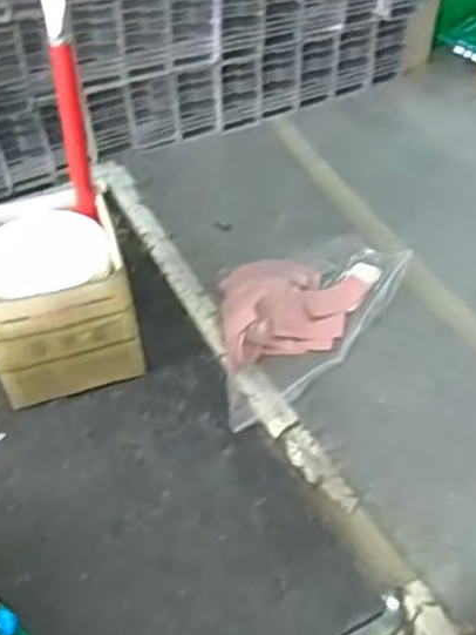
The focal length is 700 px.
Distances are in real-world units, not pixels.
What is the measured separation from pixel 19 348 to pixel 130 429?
101mm

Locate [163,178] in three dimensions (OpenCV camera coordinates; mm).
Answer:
(-81, -149, 758)

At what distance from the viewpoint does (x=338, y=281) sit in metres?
0.615

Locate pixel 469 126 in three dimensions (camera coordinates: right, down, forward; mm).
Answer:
(261, -216, 809)

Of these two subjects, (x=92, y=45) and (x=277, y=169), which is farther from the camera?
(x=277, y=169)

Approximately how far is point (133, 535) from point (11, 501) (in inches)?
3.68

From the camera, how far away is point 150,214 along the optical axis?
2.313ft

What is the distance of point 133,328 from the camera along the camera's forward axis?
0.520 metres

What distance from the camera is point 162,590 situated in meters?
0.433

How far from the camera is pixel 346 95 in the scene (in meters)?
0.861

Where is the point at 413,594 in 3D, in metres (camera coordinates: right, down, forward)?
(0.102, 0.162, 0.415)

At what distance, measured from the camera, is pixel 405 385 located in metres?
0.537

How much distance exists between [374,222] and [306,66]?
9.21 inches

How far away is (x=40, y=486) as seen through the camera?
49.2 cm

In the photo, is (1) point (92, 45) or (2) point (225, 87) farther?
(2) point (225, 87)

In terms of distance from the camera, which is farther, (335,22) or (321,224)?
(335,22)

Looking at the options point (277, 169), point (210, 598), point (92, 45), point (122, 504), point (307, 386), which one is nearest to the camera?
point (210, 598)

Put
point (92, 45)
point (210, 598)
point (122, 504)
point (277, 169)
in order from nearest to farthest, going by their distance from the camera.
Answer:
point (210, 598) → point (122, 504) → point (92, 45) → point (277, 169)

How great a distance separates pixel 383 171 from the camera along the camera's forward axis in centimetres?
75.2

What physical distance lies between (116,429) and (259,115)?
0.454m

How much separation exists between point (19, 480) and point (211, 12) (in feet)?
1.602

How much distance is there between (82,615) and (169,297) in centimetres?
27.5

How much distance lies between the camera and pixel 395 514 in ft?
1.503
